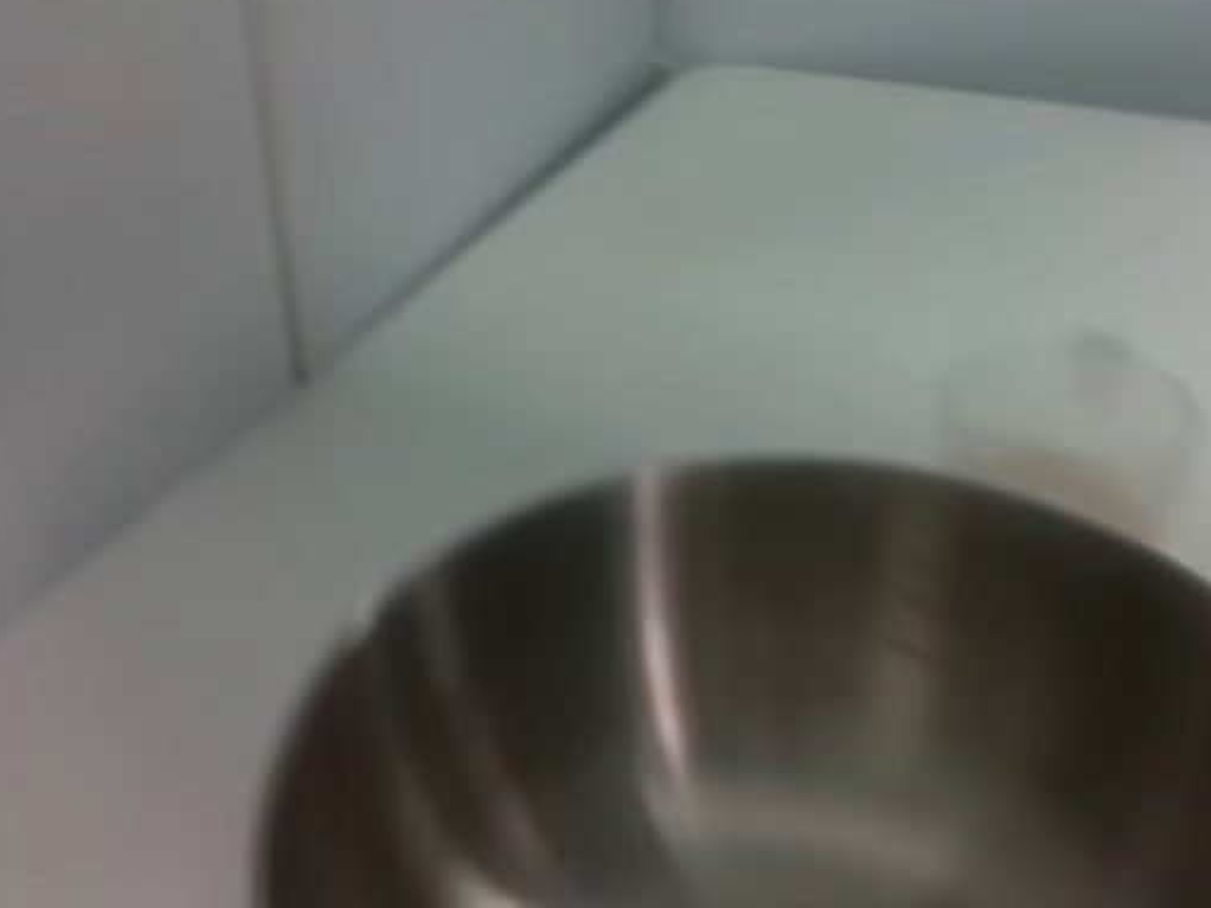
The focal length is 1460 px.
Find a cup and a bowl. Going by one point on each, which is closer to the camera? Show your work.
Cup: pixel (1070, 431), depth: about 52.7 cm
Bowl: pixel (830, 695), depth: about 38.4 cm
Depths: 38.4 < 52.7
Closer to the camera: bowl
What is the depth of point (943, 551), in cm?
36.8
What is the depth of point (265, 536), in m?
0.501
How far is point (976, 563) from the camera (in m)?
0.364
